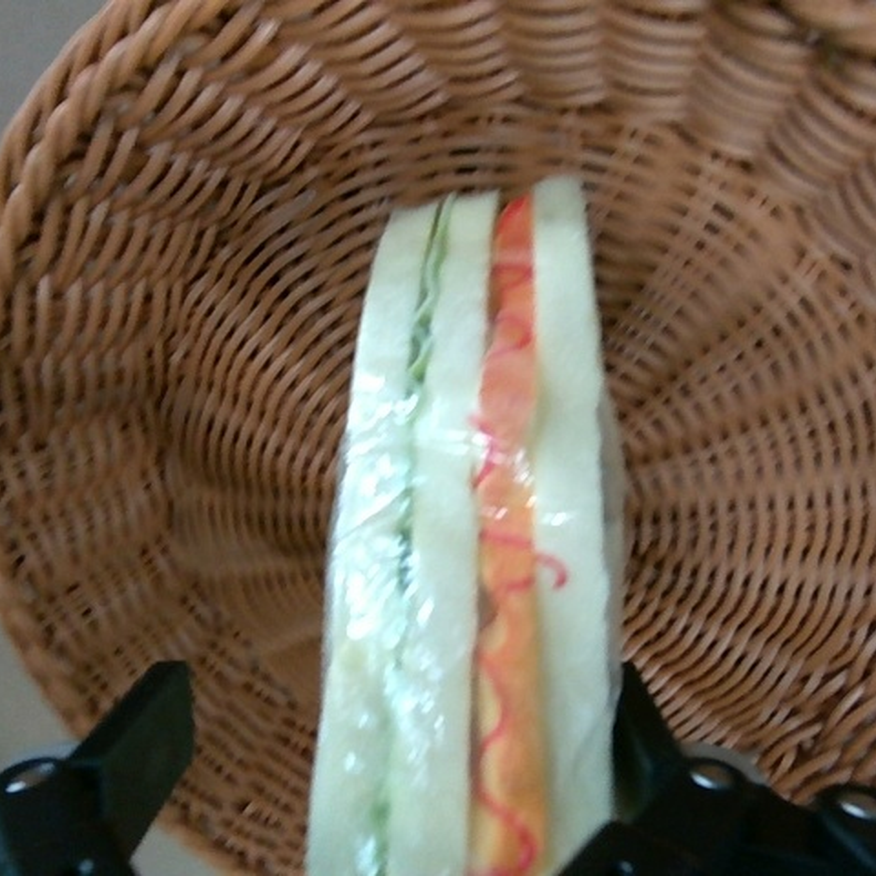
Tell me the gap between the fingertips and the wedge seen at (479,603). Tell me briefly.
About 5.0 centimeters from the wedge seen at (479,603).
